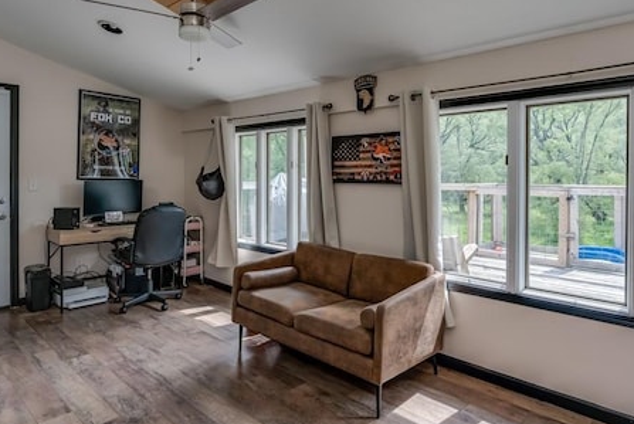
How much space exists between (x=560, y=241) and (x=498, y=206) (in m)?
0.43

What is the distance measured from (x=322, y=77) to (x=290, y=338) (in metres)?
2.15

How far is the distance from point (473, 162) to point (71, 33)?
3.53m

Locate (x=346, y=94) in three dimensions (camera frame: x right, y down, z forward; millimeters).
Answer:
(255, -1017, 3552)

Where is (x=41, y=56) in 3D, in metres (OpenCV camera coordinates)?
(-2.88, -1.64, 4.33)

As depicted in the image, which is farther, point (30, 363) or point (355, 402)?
point (30, 363)

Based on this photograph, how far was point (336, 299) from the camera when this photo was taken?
3188 mm

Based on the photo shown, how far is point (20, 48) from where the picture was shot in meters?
4.22

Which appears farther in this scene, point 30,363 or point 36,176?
point 36,176

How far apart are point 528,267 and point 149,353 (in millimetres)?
2781

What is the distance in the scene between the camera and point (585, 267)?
2.61 meters

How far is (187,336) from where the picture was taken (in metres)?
3.62

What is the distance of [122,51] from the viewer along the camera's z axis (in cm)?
379

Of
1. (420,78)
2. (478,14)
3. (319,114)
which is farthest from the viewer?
(319,114)

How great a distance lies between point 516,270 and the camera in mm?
2764

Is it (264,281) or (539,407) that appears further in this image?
(264,281)

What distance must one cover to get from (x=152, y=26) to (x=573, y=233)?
3.31 metres

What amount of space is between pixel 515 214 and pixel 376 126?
1.25 metres

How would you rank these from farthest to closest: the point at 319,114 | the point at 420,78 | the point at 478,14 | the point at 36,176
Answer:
the point at 36,176
the point at 319,114
the point at 420,78
the point at 478,14

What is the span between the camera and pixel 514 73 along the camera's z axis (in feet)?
8.57

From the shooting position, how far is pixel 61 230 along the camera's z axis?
425 cm

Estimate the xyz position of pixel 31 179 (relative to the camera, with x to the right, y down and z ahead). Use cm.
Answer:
(-296, -35, 439)

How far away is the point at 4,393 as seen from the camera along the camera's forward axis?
106 inches
